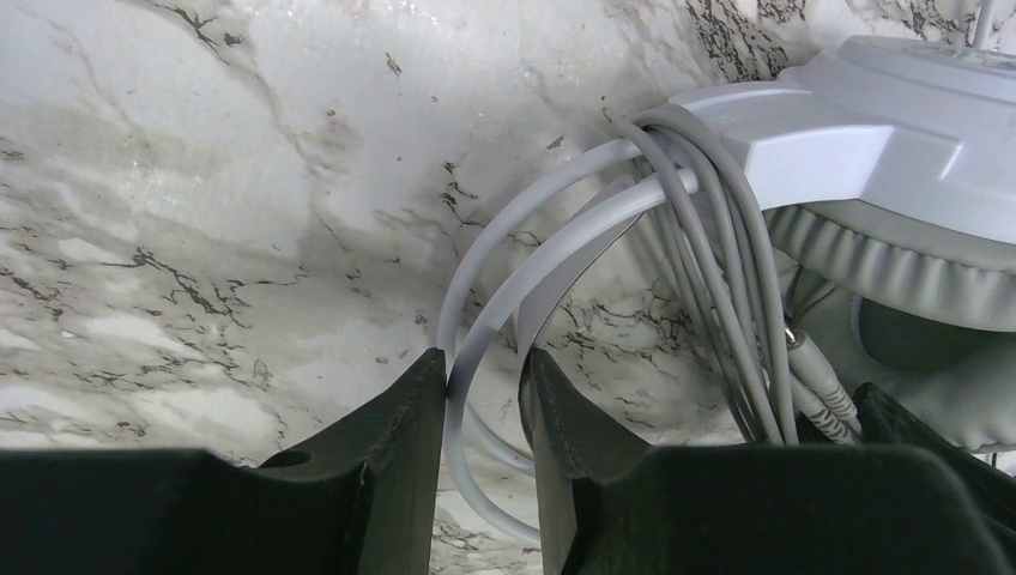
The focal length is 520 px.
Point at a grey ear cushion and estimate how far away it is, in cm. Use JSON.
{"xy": [921, 268], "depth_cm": 11.9}
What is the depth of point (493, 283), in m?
0.184
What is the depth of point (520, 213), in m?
0.152
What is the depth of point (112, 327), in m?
0.152
